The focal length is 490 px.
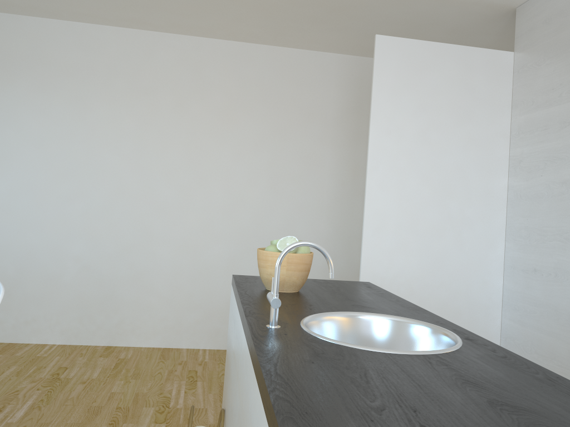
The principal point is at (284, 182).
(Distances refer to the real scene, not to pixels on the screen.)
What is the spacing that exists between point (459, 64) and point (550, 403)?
275cm

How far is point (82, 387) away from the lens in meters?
3.19

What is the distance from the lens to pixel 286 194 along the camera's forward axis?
14.4 feet

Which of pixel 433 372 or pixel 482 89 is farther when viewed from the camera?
pixel 482 89

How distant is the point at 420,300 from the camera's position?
311cm

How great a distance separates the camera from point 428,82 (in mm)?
3185

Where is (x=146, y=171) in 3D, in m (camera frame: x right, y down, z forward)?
(-1.19, -0.09, 4.22)

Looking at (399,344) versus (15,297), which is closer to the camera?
(399,344)

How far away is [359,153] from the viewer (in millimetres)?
4503

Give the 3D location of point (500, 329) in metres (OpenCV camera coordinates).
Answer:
(1.39, 0.95, 3.18)

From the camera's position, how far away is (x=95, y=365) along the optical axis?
11.9ft

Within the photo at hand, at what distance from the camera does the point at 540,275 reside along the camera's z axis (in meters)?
2.85

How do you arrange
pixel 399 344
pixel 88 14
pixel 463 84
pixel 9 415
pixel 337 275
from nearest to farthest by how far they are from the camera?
1. pixel 399 344
2. pixel 9 415
3. pixel 463 84
4. pixel 88 14
5. pixel 337 275

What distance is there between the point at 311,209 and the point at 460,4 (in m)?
2.04

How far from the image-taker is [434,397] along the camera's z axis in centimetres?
81

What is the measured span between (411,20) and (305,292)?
2608mm

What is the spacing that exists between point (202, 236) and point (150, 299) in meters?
0.69

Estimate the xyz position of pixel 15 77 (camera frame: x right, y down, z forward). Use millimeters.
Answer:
(-2237, -873, 4094)

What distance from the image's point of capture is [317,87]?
4.47m

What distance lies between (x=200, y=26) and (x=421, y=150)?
2126 mm

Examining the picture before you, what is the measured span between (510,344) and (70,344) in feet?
11.0

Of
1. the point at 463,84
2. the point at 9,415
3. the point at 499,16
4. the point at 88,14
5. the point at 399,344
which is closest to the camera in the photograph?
the point at 399,344
